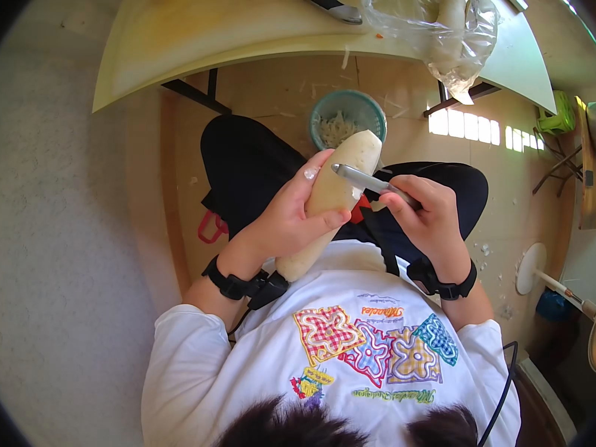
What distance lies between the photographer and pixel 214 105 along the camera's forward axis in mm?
791

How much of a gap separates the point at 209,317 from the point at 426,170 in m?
0.636

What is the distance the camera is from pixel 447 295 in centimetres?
26.3

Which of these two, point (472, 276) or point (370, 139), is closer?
point (370, 139)

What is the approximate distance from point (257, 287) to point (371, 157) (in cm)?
22.0

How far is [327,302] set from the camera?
27.4 cm

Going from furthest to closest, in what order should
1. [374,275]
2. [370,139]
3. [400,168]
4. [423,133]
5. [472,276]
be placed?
[423,133] > [400,168] > [374,275] > [472,276] > [370,139]

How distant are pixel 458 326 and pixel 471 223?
31.4 cm

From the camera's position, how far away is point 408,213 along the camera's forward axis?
0.225 meters

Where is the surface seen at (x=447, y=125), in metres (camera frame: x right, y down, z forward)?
(0.740, -0.487, 0.875)

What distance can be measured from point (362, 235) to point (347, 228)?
0.123 ft

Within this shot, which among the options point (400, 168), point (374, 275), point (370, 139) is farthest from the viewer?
point (400, 168)

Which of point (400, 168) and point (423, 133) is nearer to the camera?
point (400, 168)

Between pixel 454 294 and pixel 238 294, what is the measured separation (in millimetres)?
302

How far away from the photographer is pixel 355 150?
8.32 inches

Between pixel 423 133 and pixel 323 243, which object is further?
pixel 423 133

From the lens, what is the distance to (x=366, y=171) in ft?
0.720

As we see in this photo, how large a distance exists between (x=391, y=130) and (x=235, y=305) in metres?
0.971

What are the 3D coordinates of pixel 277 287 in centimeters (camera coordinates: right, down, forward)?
(-2.8, 8.7, 30.2)

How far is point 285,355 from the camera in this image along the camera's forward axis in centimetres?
19.2

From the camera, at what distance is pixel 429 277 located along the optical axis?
29.6 centimetres

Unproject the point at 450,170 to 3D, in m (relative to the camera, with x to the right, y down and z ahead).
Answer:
(0.415, -0.144, 0.509)

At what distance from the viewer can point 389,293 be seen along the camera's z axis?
28.8 centimetres
